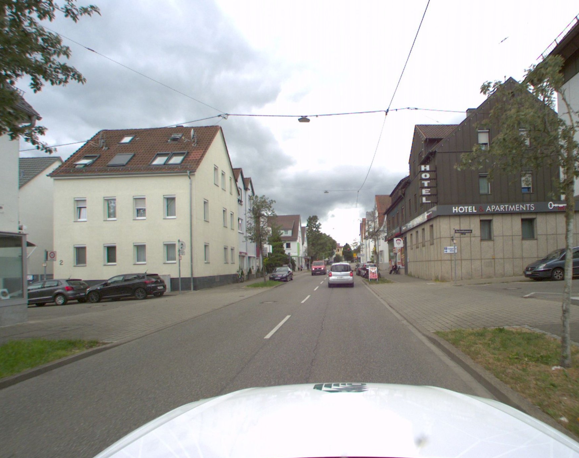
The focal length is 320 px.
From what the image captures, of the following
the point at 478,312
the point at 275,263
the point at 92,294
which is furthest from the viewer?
the point at 275,263

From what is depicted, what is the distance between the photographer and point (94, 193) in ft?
76.7

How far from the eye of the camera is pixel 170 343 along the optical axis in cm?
701

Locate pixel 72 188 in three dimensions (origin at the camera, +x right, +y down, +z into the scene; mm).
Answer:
(-13731, -2412, 23598)

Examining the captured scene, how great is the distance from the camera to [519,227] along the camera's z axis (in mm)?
18650

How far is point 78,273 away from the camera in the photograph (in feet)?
75.2

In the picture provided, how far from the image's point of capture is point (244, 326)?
852cm

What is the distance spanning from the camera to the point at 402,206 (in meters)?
31.5

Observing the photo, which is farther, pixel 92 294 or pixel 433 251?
pixel 433 251

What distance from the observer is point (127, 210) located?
2293 centimetres

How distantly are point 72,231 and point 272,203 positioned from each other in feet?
42.7

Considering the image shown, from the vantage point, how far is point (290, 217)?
76.8m

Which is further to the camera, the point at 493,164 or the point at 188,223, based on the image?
the point at 188,223

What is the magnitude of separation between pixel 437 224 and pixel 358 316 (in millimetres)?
13658

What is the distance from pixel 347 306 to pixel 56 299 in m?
16.2

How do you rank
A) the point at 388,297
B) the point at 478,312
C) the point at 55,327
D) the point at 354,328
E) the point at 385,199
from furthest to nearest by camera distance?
1. the point at 385,199
2. the point at 388,297
3. the point at 55,327
4. the point at 478,312
5. the point at 354,328

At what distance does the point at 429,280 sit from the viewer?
21297mm

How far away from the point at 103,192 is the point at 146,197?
283 centimetres

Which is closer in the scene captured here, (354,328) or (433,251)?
(354,328)

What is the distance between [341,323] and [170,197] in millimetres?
17685

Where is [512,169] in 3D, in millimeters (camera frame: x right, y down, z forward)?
(3286, -873, 4417)

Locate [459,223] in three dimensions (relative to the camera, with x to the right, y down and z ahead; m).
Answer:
(10.80, -0.35, 19.28)

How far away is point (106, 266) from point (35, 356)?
18.0 metres
